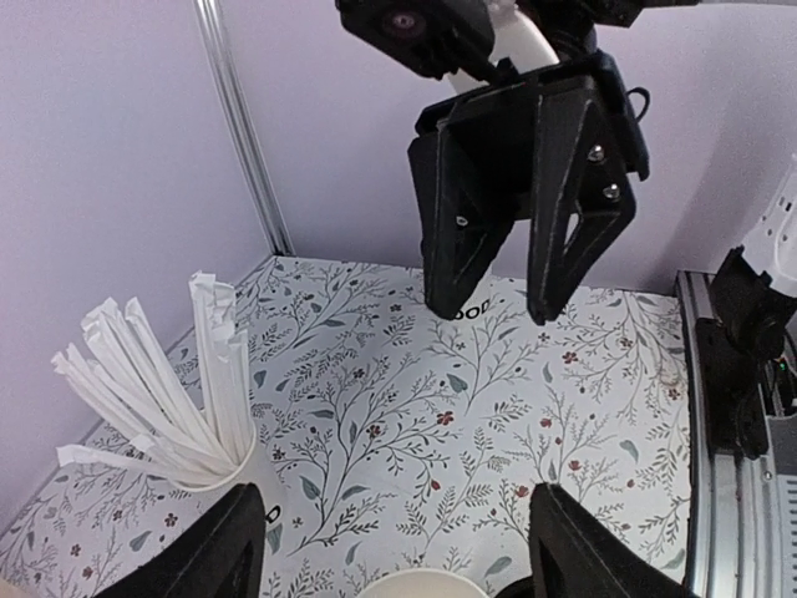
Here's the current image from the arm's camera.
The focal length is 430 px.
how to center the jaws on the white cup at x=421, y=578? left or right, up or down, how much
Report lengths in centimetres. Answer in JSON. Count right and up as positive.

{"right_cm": 1.5, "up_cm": -15.0}

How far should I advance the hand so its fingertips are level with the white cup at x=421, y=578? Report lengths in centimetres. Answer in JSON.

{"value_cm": 5.4}

